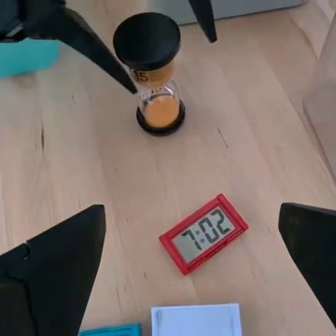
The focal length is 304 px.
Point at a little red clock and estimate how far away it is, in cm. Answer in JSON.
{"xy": [203, 232], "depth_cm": 23.7}
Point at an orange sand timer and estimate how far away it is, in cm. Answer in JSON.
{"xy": [154, 79], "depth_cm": 21.5}
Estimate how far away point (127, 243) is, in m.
0.250
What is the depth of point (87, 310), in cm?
23.3
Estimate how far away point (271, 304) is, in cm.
22.4
